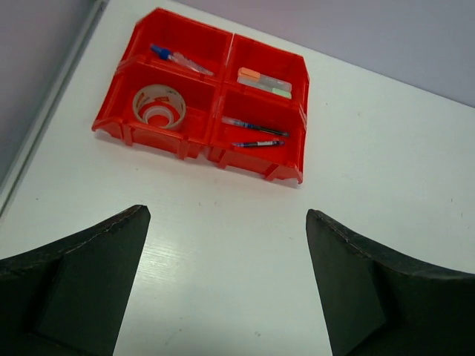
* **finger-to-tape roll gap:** 40 cm
